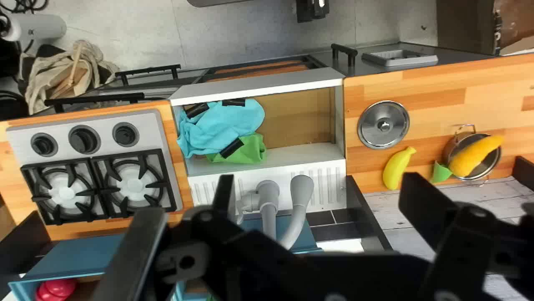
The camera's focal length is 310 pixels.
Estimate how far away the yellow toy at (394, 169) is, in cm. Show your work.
Physical size ≈ 9.1 cm
Edge pixels: (386, 186), (406, 147)
Apparent size = √((406 - 386)² + (186 - 147)²) = 44 px
Distance = focal length · physical size / apparent size = 310 · 9.1 / 44 = 64.1 cm
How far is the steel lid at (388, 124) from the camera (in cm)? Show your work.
Physical size ≈ 9.9 cm
Edge pixels: (357, 124), (409, 124)
Apparent size = 409 - 357 = 52 px
Distance = focal length · physical size / apparent size = 310 · 9.9 / 52 = 59.0 cm
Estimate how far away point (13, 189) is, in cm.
65.1
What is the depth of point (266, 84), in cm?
65.8
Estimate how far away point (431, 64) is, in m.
0.60
